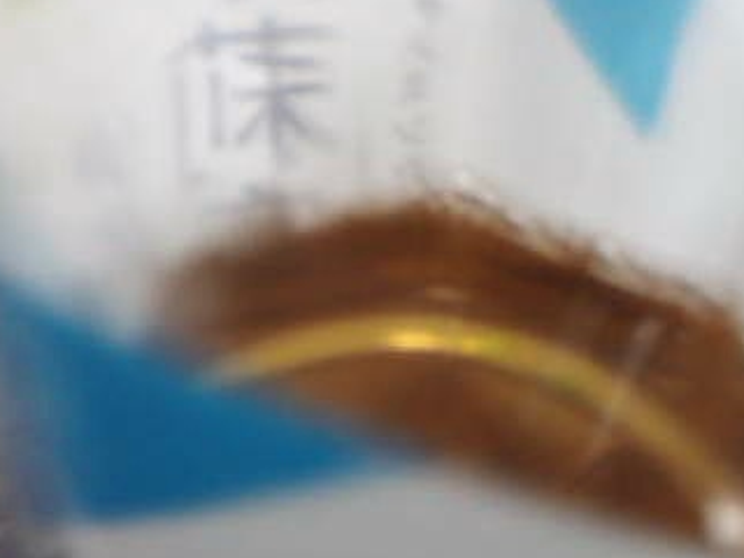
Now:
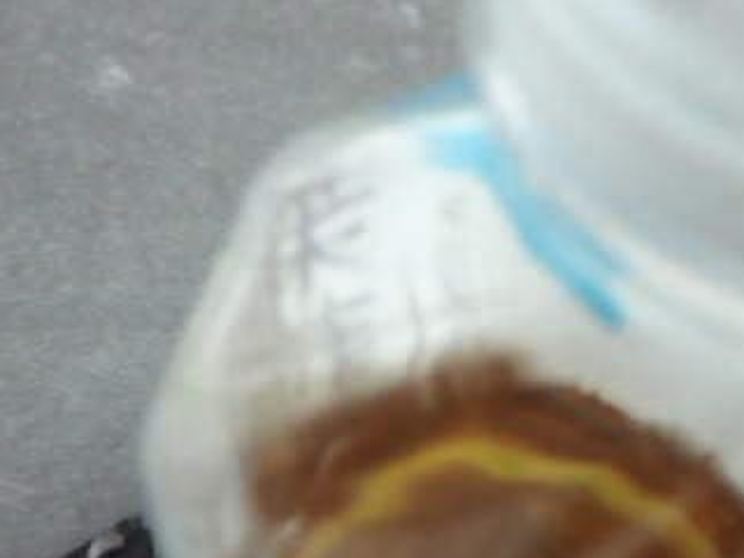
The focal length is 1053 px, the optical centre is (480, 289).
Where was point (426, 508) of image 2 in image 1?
hidden
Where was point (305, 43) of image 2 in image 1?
hidden
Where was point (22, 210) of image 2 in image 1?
out of view
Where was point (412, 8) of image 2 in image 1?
hidden
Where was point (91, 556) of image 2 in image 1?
on the gripper
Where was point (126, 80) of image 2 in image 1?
out of view
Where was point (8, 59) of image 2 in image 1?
out of view
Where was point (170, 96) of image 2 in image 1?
out of view
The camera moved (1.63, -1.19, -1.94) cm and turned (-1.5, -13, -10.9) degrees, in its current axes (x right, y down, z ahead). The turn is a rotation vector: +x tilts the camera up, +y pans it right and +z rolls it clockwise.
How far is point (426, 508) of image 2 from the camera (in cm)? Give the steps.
Match in image 1: hidden, so can't triangulate
Depth by eye ≈ 23.9 cm
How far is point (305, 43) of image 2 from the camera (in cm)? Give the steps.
Match in image 1: hidden, so can't triangulate
Depth by eye ≈ 36.1 cm
